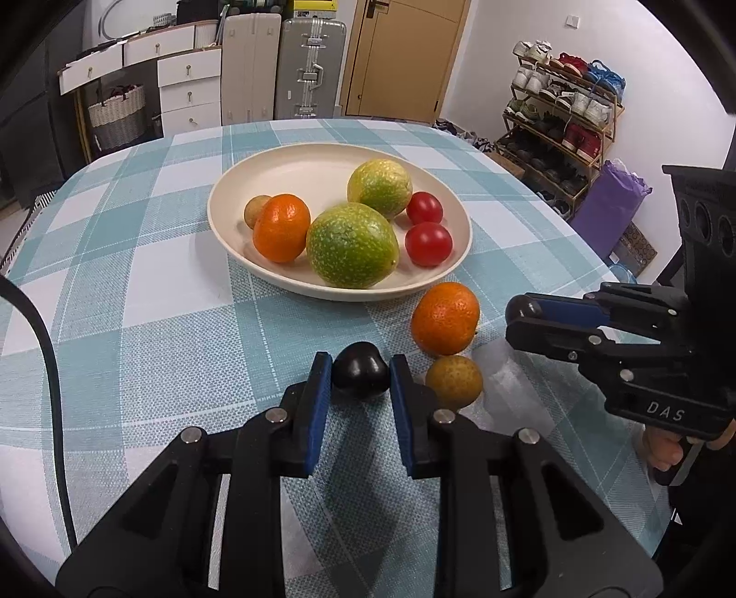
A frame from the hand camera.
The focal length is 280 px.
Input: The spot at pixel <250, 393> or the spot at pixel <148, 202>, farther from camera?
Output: The spot at pixel <148, 202>.
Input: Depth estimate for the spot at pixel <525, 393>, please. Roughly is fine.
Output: Around 144 millimetres.
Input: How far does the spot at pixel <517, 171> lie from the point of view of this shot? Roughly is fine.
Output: Around 1341 millimetres.
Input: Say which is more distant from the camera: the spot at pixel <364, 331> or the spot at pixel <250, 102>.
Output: The spot at pixel <250, 102>.
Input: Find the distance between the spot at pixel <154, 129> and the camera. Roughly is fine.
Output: Around 1118 millimetres.
